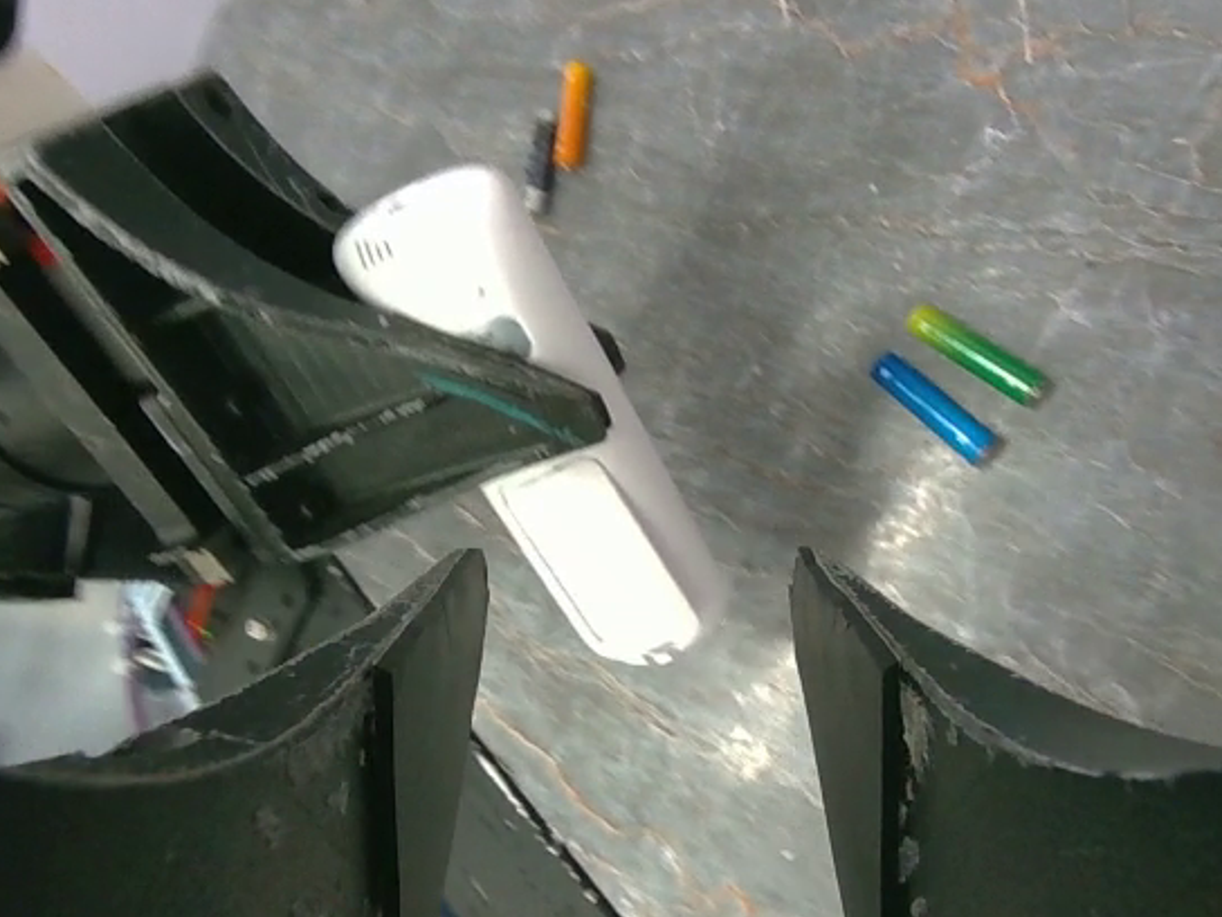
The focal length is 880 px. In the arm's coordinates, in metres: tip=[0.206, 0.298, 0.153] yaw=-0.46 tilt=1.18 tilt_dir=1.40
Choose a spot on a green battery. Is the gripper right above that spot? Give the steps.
Green battery: at (937, 329)
Going straight down, the gripper lands at: (902, 597)
Error right in the picture ≈ 0.020 m
Error up in the picture ≈ 0.077 m
Picture right, in the arm's axes = (cos(yaw), sin(yaw)) = (cos(-0.46), sin(-0.46)) = (0.896, -0.444)
Picture up, in the arm's axes = (-sin(yaw), cos(yaw)) = (0.444, 0.896)
Move = error right * picture right + error up * picture up = 0.020 * (0.896, -0.444) + 0.077 * (0.444, 0.896) = (0.052, 0.060) m
Target = tip + move = (0.206, 0.298) + (0.052, 0.060) = (0.258, 0.358) m
Distance to move = sqrt(0.052^2 + 0.060^2) = 0.079 m
Lined up (within 0.02 m)? 0.079 >= 0.02, so no
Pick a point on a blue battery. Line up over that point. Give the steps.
Blue battery: at (937, 412)
Going straight down, the gripper lands at: (902, 597)
Error right in the picture ≈ 0.018 m
Error up in the picture ≈ 0.052 m
Picture right, in the arm's axes = (cos(yaw), sin(yaw)) = (cos(-0.46), sin(-0.46)) = (0.896, -0.444)
Picture up, in the arm's axes = (-sin(yaw), cos(yaw)) = (0.444, 0.896)
Move = error right * picture right + error up * picture up = 0.018 * (0.896, -0.444) + 0.052 * (0.444, 0.896) = (0.039, 0.039) m
Target = tip + move = (0.206, 0.298) + (0.039, 0.039) = (0.245, 0.337) m
Distance to move = sqrt(0.039^2 + 0.039^2) = 0.055 m
Lined up before moving (within 0.02 m)? 0.055 >= 0.02, so no
